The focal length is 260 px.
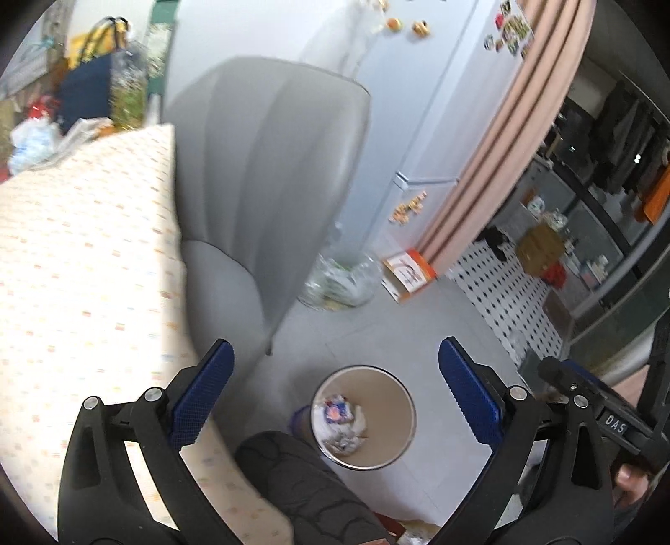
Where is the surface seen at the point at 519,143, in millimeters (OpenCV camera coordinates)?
(770, -524, 776)

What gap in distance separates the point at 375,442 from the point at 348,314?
2.028ft

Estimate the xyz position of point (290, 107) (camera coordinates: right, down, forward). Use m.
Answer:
(-0.080, -0.290, 0.397)

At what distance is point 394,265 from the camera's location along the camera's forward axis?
4.095ft

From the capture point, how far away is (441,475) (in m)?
0.73

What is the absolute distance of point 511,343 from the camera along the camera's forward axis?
128.3 centimetres

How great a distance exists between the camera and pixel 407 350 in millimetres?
1088

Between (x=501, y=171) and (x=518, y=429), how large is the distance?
1.18 meters

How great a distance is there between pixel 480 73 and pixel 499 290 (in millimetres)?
1498

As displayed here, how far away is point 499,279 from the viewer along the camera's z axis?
1692 millimetres

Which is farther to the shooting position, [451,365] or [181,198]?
[181,198]

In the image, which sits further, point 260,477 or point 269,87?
point 269,87

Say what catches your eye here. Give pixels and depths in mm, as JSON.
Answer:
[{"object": "round beige trash bin", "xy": [401, 394], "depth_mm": 533}]

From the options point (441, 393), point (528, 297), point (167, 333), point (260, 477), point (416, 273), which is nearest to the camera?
point (167, 333)

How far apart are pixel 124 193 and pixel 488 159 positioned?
1237 mm

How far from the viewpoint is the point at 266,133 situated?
0.43 m

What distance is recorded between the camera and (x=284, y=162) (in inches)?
16.67

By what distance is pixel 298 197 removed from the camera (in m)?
0.40
